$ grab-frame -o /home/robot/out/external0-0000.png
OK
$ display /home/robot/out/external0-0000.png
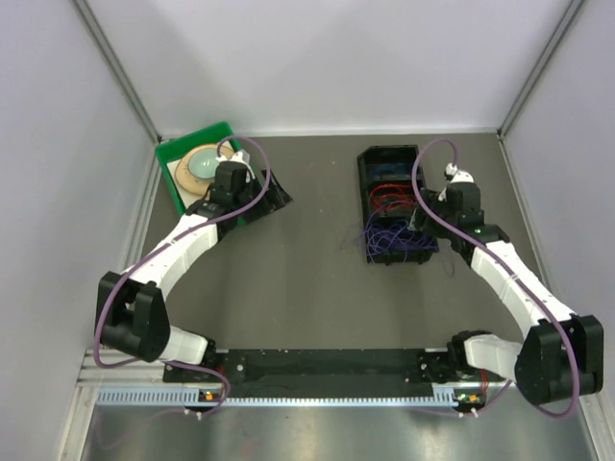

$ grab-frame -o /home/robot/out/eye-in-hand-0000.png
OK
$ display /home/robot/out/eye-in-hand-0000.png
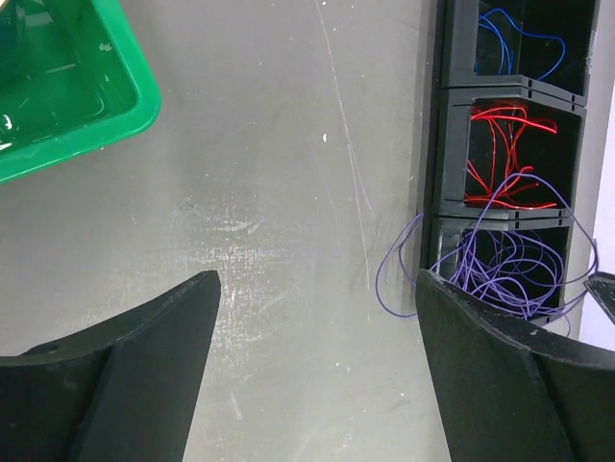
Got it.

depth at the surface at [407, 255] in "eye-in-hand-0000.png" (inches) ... 15.6
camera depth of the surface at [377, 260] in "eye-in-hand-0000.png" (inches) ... 14.7
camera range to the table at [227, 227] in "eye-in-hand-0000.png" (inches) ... 11.1
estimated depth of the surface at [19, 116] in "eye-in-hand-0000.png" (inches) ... 8.1
